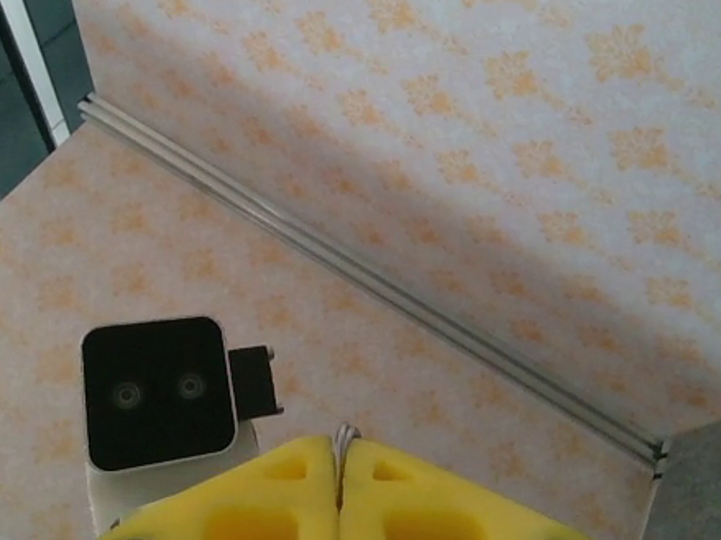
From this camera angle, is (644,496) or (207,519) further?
(644,496)

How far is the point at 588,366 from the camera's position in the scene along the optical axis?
84.2 cm

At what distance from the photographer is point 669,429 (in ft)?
2.81

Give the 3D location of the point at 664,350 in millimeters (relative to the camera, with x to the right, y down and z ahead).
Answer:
(341, 90, 732)

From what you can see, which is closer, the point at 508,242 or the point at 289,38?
the point at 289,38

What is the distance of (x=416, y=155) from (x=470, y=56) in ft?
0.51

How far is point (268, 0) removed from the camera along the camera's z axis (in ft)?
2.02

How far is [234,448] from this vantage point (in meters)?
0.19

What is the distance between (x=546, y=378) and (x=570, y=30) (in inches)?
21.23

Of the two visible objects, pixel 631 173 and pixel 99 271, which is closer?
pixel 631 173

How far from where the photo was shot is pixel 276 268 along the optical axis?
2.993 feet

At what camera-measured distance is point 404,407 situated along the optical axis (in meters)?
0.87

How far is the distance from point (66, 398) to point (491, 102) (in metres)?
0.61

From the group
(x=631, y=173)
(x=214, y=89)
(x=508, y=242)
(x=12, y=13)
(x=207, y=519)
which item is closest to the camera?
(x=207, y=519)

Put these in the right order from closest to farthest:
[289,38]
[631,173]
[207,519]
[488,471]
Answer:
[207,519] < [631,173] < [289,38] < [488,471]

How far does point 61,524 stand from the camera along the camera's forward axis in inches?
28.96

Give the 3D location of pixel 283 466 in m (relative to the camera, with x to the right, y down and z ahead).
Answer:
(-0.010, 0.025, 0.082)

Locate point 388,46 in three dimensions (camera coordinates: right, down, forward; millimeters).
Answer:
(26, -208, 586)

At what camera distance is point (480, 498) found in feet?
0.24

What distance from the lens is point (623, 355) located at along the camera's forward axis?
78.3cm

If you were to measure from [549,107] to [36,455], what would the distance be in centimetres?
68.5

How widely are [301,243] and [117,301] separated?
0.26m

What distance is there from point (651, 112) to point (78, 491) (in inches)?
28.38
